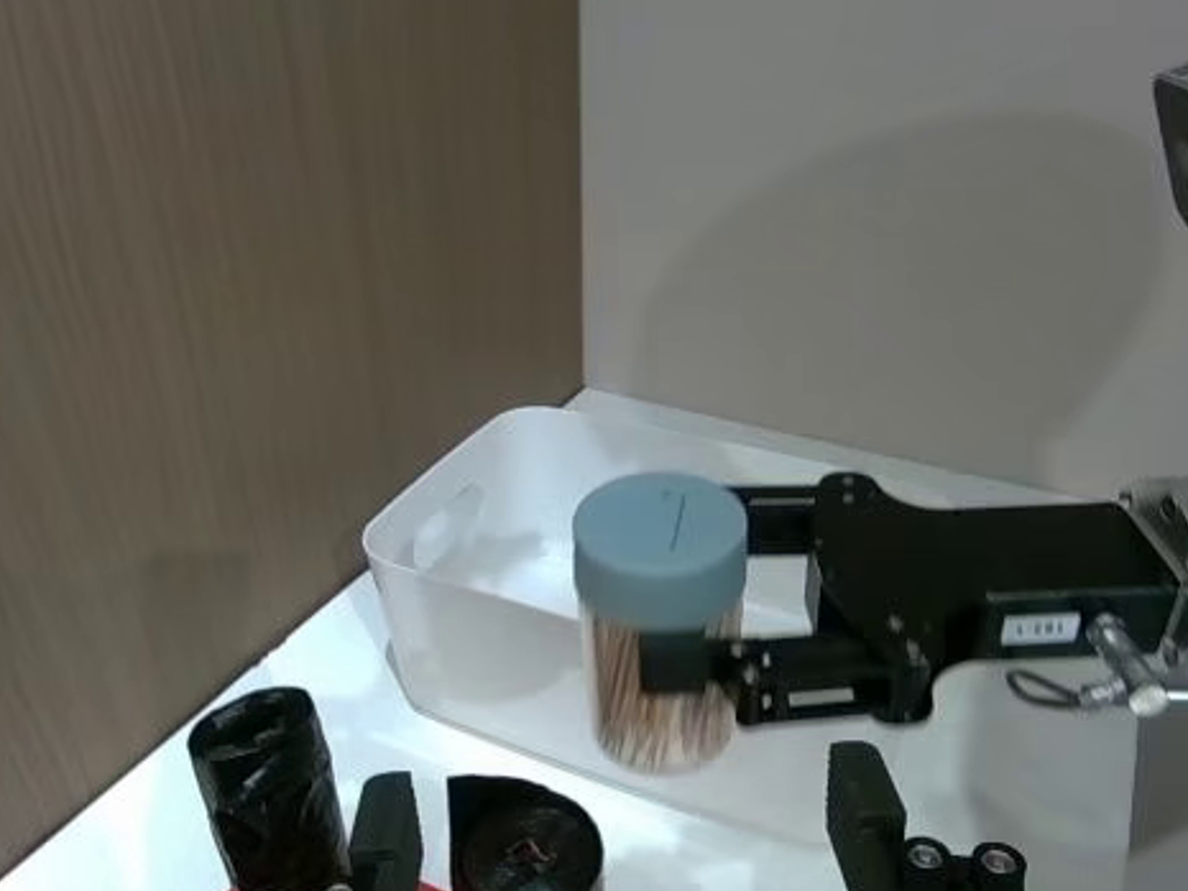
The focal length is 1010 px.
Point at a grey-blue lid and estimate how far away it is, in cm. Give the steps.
Pixel: (660, 539)
Endpoints: (576, 551), (744, 551)
Apparent size = 744 - 576 = 168 px
True size: about 4.6 cm
Distance from the camera = focal length * true size / apparent size = 1010 * 4.6 / 168 = 27.7 cm
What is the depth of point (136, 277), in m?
0.493
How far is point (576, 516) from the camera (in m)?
0.293
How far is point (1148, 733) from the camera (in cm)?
84.5
